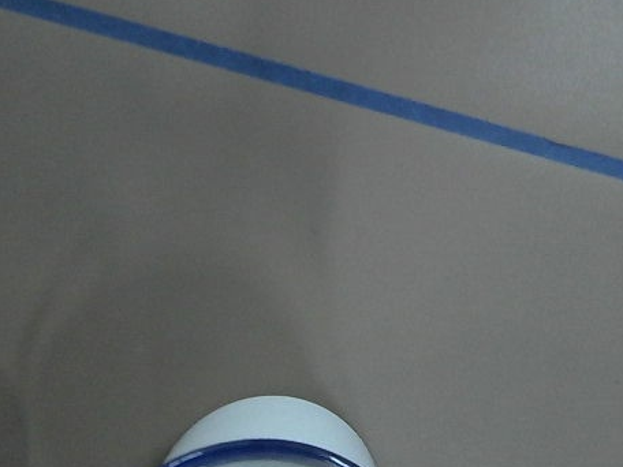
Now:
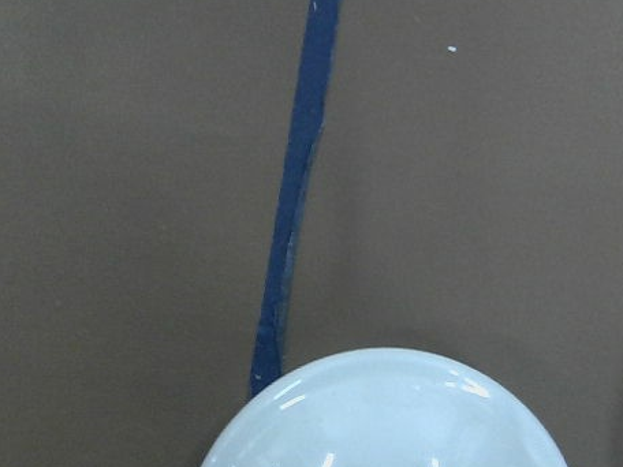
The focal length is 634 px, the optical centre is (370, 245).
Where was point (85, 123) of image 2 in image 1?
out of view
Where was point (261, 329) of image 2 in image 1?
out of view
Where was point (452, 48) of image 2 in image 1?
out of view
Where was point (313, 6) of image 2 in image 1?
out of view
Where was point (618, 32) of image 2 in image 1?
[101, 85]
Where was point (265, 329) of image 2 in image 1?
out of view
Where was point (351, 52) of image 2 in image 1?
out of view
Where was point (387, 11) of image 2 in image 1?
out of view
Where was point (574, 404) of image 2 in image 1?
[28, 344]
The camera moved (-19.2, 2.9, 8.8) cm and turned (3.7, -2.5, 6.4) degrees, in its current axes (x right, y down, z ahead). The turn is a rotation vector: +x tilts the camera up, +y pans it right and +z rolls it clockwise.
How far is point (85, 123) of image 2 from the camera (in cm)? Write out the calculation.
In image 1: out of view, so can't triangulate
Depth ≈ 19.2 cm
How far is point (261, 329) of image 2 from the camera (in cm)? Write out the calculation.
In image 1: out of view, so can't triangulate
Depth ≈ 18.9 cm
